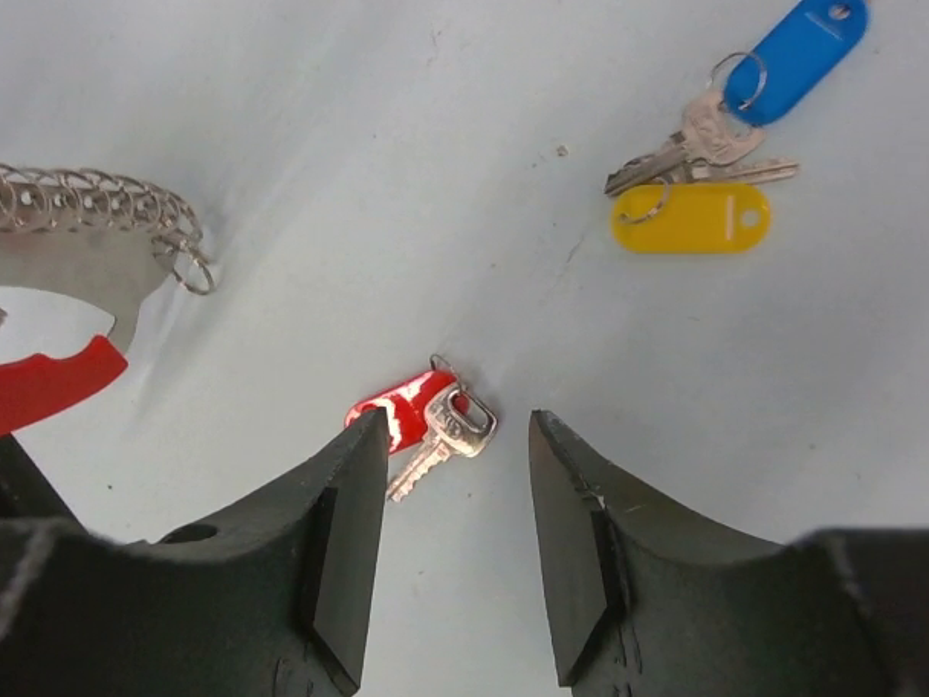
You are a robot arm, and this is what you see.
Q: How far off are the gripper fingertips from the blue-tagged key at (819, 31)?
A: 0.159 meters
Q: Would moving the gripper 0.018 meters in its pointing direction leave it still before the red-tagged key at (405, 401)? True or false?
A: True
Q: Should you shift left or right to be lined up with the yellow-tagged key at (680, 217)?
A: Right
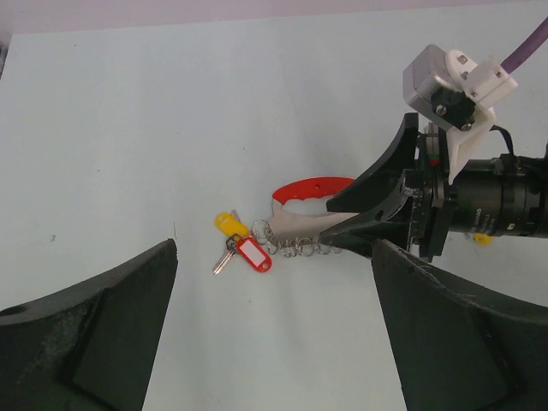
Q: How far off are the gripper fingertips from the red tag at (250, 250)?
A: 0.242 meters
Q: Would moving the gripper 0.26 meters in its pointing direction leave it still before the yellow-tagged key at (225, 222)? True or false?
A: False
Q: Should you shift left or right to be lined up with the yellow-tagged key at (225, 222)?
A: Left
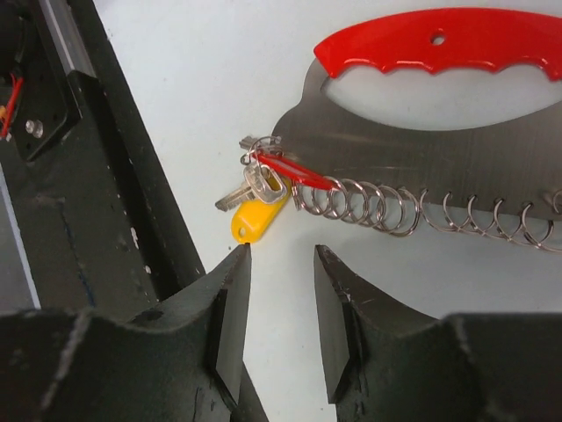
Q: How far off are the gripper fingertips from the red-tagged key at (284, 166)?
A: 0.043 meters
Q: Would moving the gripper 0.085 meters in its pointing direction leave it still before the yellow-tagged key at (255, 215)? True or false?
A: False
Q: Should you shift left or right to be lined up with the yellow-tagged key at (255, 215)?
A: Left
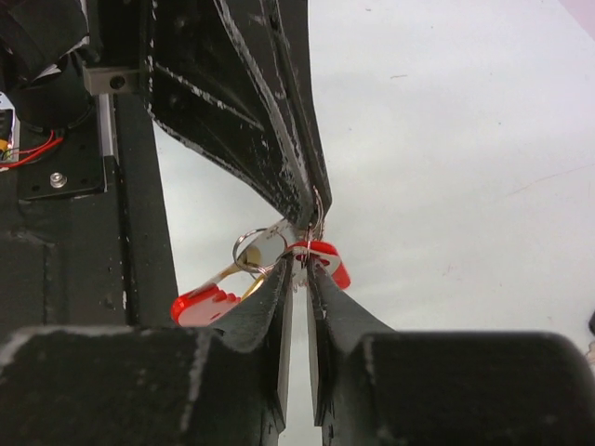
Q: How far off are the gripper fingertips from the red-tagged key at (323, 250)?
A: 0.016 meters
